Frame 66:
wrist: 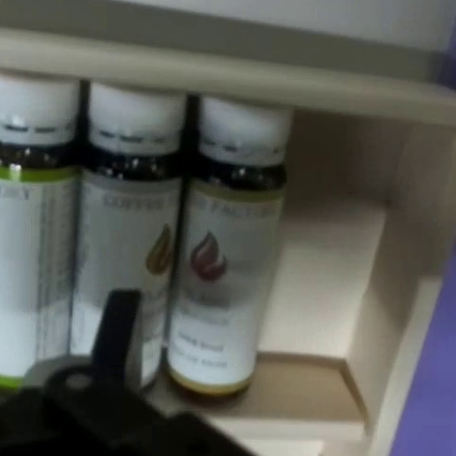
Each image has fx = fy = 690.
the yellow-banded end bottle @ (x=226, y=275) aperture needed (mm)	25
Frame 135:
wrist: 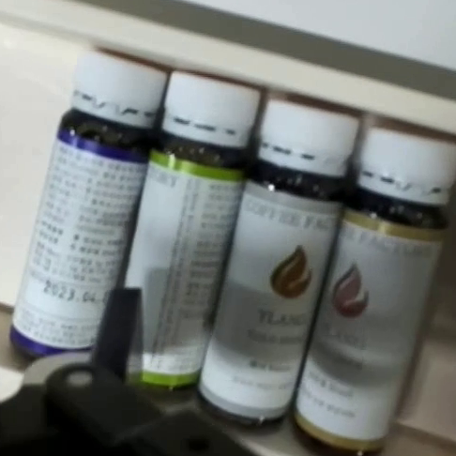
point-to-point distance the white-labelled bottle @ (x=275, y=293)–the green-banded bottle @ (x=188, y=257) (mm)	23
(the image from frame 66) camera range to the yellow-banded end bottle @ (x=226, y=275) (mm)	174
